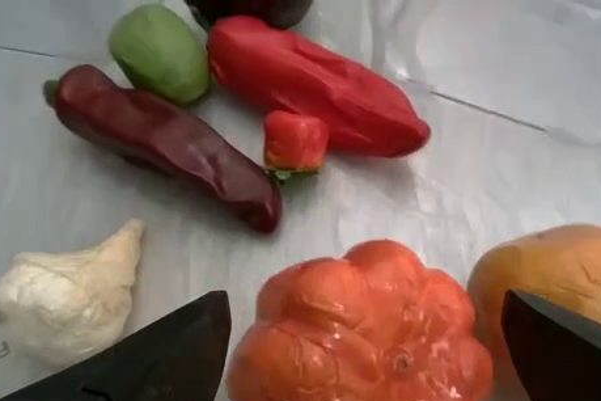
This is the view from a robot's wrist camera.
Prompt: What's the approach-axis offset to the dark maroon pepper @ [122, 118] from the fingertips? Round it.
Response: roughly 10cm

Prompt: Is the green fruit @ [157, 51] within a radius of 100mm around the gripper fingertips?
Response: nope

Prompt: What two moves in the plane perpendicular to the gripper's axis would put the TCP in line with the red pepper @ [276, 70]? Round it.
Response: 4cm left, 6cm up

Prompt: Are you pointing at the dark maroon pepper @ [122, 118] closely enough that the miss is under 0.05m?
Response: nope

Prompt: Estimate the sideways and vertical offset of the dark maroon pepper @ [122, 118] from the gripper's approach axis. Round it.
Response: 10cm left, 4cm up

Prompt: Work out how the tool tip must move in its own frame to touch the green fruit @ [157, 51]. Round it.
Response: 9cm left, 7cm up, 12cm forward

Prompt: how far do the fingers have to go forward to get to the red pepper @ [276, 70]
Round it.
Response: roughly 12cm

